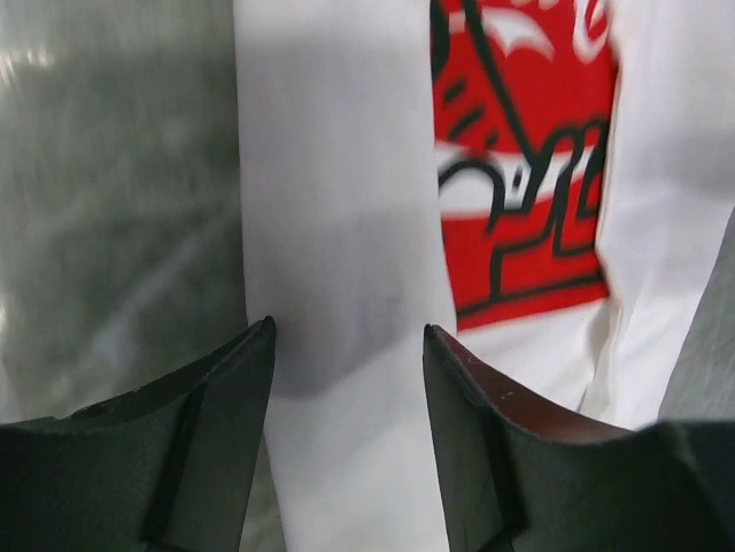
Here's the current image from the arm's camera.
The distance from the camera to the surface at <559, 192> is 0.21m.
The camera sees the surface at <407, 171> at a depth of 0.17m.
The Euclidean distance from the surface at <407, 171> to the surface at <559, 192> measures 0.09m.
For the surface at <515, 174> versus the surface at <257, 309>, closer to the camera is the surface at <257, 309>.
